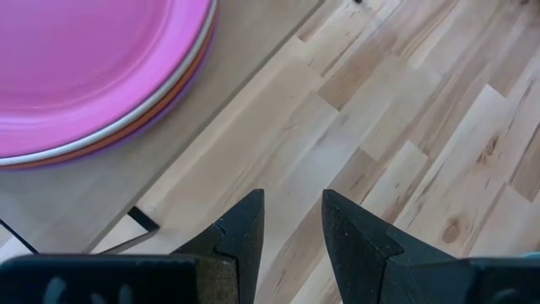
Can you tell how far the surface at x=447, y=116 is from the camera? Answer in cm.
36 cm
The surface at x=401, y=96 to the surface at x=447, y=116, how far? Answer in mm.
68 mm
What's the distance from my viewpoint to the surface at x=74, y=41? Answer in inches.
6 in
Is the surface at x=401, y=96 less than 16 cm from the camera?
no
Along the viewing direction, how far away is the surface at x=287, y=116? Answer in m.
0.33 m
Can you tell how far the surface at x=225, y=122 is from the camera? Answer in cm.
32 cm
